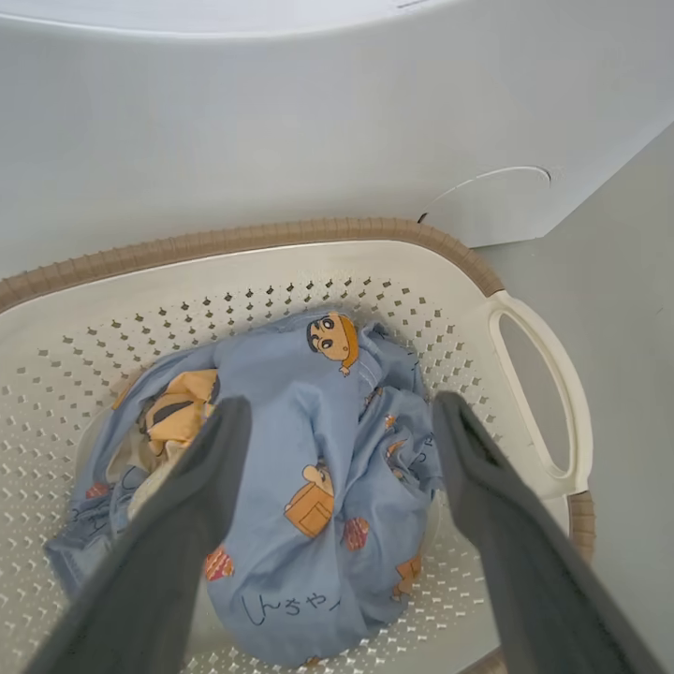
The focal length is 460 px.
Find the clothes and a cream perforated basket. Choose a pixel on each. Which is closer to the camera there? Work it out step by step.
Clothes: at (318, 488), depth: about 23.9 cm
Cream perforated basket: at (38, 308), depth: about 20.1 cm
Depths: 20.1 < 23.9
Answer: cream perforated basket
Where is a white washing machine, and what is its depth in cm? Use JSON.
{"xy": [131, 139], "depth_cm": 17.9}
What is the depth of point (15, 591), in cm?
20.4
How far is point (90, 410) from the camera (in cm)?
27.1
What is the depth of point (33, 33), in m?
0.132
